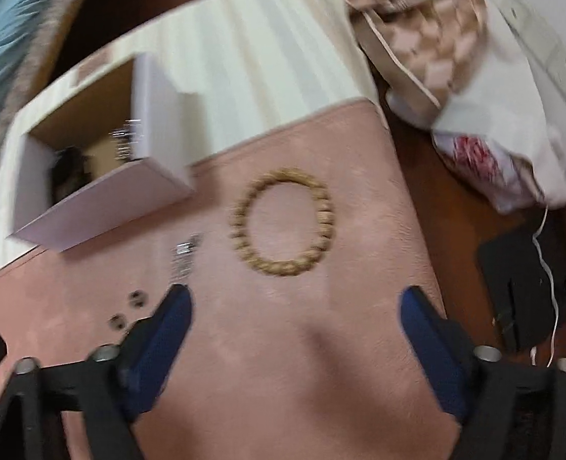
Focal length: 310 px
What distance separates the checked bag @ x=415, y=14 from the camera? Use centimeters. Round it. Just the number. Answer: 52
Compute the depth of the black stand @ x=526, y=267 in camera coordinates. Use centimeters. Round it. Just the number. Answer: 51
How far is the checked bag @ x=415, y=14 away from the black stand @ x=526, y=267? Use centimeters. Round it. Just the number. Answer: 61
